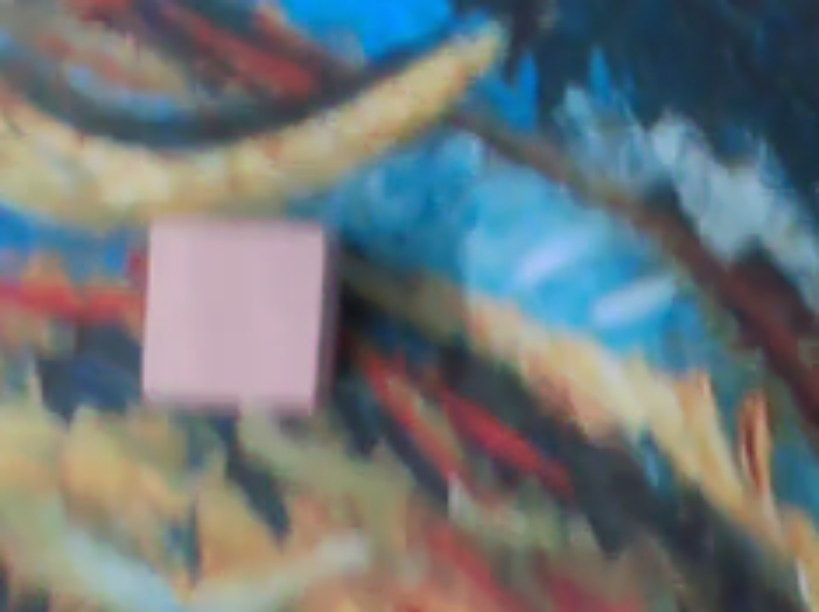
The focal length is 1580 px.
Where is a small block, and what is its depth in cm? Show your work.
Location: (239, 285)
Edge pixels: (145, 318), (334, 318)
Apparent size = 334 - 145 = 189 px
Real size ≈ 3.2 cm
Distance = focal length * real size / apparent size = 1580 * 3.2 / 189 = 26.8 cm
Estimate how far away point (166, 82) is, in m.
0.292
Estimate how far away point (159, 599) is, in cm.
29.7
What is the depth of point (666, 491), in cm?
29.7
